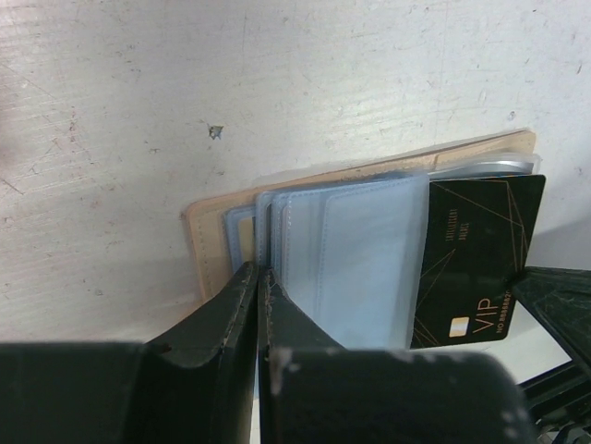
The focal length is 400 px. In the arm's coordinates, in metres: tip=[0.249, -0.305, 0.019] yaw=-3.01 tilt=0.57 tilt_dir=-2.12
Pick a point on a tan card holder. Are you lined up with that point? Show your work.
Tan card holder: pixel (204, 213)
Going straight down, the gripper lands at: (250, 260)
Gap right in the picture: about -0.016 m
Gap up in the picture: about 0.023 m
Picture right, in the arm's axes = (cos(yaw), sin(yaw)) = (cos(-3.01), sin(-3.01)) = (-0.991, -0.131)
Picture up, in the arm's axes = (-sin(yaw), cos(yaw)) = (0.131, -0.991)
Move = gap right * picture right + gap up * picture up = -0.016 * (-0.991, -0.131) + 0.023 * (0.131, -0.991) = (0.019, -0.021) m
Target = tip + move = (0.249, -0.305) + (0.019, -0.021) = (0.268, -0.326) m
Distance to move = sqrt(0.019^2 + (-0.021)^2) = 0.028 m
Lined up (within 0.02 m)? 0.028 >= 0.02, so no
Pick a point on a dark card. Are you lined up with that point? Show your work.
Dark card: pixel (482, 208)
Going straight down, the gripper lands at: (250, 260)
Gap right in the picture: about 0.098 m
Gap up in the picture: about 0.014 m
Picture right, in the arm's axes = (cos(yaw), sin(yaw)) = (cos(-3.01), sin(-3.01)) = (-0.991, -0.131)
Picture up, in the arm's axes = (-sin(yaw), cos(yaw)) = (0.131, -0.991)
Move = gap right * picture right + gap up * picture up = 0.098 * (-0.991, -0.131) + 0.014 * (0.131, -0.991) = (-0.095, -0.027) m
Target = tip + move = (0.249, -0.305) + (-0.095, -0.027) = (0.154, -0.332) m
Distance to move = sqrt((-0.095)^2 + (-0.027)^2) = 0.099 m
Lined up (within 0.02 m)? 0.099 >= 0.02, so no
